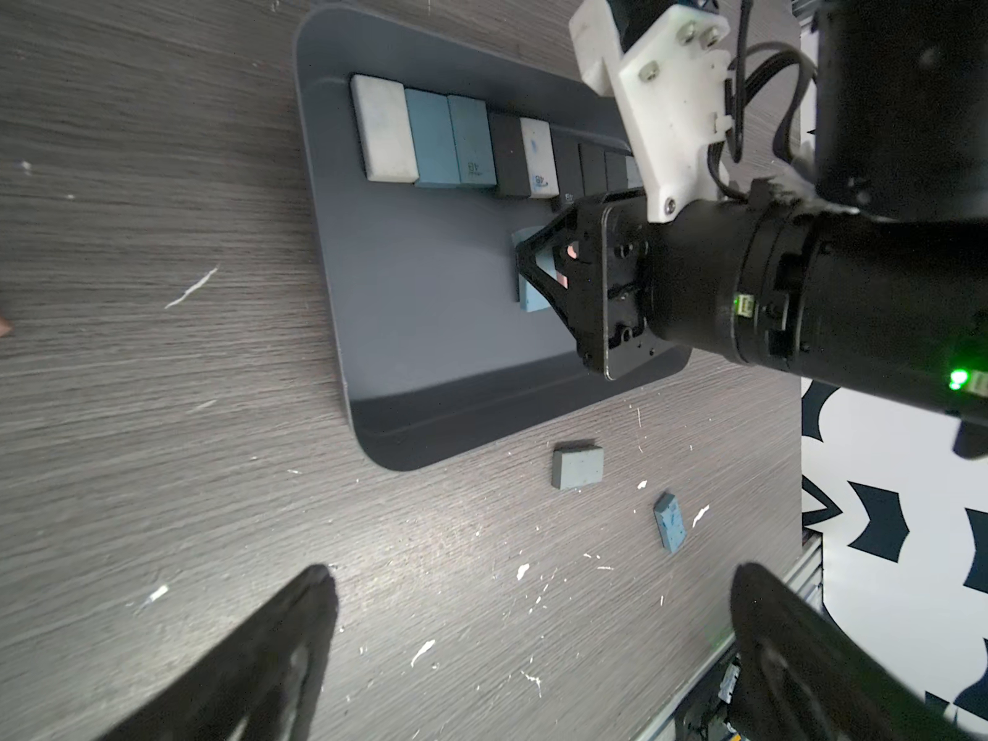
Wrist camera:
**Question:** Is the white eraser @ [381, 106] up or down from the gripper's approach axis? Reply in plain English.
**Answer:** For pointing at the white eraser @ [381, 106], the required vertical shift in the gripper frame is up.

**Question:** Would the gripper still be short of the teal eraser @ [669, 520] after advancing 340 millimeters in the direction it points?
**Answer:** No.

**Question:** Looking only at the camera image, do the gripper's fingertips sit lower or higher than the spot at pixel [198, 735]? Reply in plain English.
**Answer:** In the camera image, the gripper's fingertips appear higher than the spot at pixel [198, 735].

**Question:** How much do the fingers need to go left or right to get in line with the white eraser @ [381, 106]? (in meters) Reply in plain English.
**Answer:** The left/right displacement of the white eraser @ [381, 106] relative to the tool tip is 0.071 meters to the left.

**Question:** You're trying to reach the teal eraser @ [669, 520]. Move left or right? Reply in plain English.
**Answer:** In the photo, the teal eraser @ [669, 520] is found to the right of the gripper.

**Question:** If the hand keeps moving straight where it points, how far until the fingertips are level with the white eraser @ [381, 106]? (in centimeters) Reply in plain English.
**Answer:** The forward distance from the fingertips along the gripper's pointing direction to the white eraser @ [381, 106] is 17.1 centimeters.

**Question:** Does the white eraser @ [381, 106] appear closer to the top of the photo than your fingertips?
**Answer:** Yes.

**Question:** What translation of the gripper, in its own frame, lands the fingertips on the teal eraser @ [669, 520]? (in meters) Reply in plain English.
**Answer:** Using the gripper's own axes, the move from the fingertips to the teal eraser @ [669, 520] is 0.133 meters to the right, 0.210 meters down and 0.214 meters forward.

